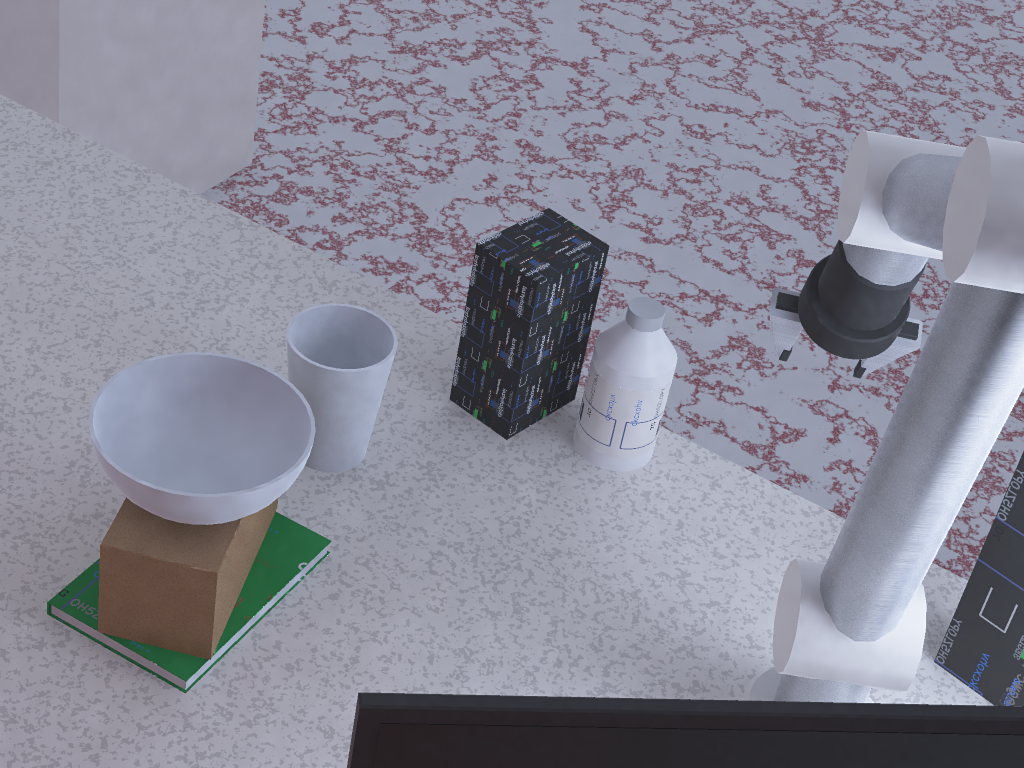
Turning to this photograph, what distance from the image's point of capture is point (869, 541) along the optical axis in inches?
46.27

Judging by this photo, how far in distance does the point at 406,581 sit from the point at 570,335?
26.7 cm

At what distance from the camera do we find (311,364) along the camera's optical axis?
4.689ft

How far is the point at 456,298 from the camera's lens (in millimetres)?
3189

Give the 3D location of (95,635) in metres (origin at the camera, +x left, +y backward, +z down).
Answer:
(0.295, -1.328, 0.178)

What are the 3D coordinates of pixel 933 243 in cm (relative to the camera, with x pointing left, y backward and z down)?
(-25.9, -115.5, -8.6)

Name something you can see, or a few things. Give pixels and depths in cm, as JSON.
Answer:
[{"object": "bottle", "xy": [626, 390], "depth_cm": 151.1}, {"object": "bowl", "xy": [201, 435], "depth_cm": 135.5}]

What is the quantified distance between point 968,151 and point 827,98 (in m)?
3.019

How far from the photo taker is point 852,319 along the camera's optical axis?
4.535 feet

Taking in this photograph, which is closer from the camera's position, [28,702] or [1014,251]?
[1014,251]

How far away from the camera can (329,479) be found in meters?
1.500

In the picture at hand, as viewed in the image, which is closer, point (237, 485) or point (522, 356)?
point (237, 485)

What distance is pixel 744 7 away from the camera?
423.8cm

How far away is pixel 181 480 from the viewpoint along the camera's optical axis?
4.334ft

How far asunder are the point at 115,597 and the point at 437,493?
0.308m

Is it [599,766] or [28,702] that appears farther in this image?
[28,702]

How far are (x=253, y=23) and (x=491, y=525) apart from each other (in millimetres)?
1920

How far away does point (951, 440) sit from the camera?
108.7cm
